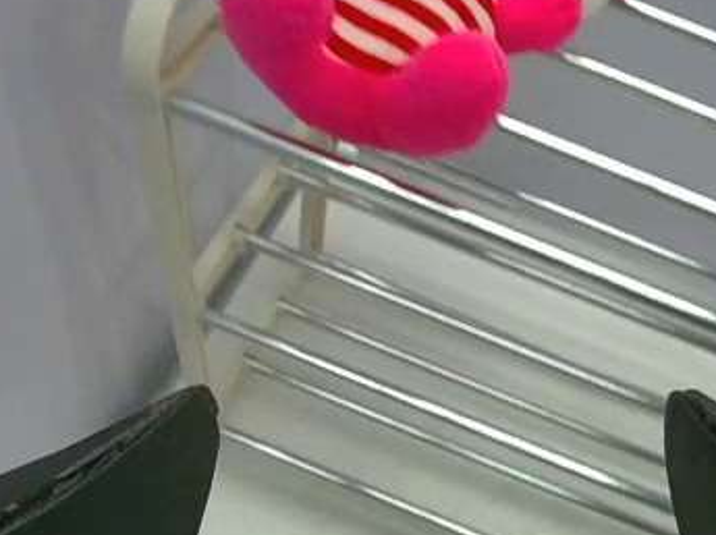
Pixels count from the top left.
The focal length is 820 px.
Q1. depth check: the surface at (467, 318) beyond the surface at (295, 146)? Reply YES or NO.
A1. YES.

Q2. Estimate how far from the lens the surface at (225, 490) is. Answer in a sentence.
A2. The z-distance from the camera to the surface at (225, 490) is 23.9 inches.

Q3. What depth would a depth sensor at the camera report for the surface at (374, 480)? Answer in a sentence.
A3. From the lens, the surface at (374, 480) is about 24.4 inches away.

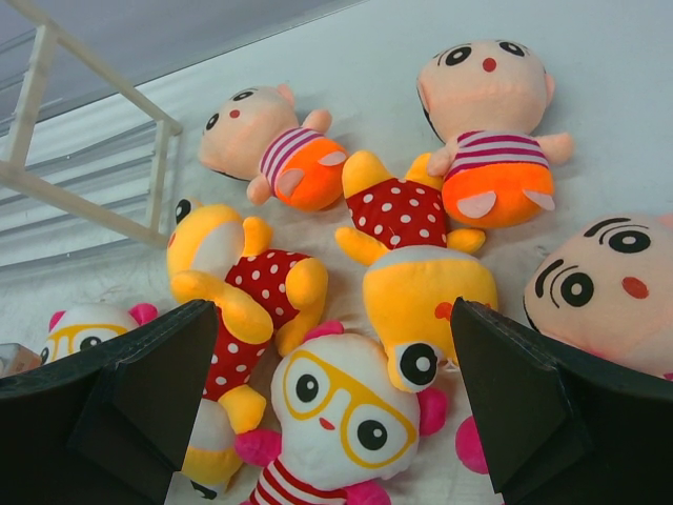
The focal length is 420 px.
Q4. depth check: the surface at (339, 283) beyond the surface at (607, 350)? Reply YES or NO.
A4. YES.

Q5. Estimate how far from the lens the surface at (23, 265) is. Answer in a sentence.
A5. The z-distance from the camera to the surface at (23, 265) is 23.7 inches.

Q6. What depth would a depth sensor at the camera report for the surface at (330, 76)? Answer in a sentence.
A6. From the lens, the surface at (330, 76) is about 20.3 inches away.

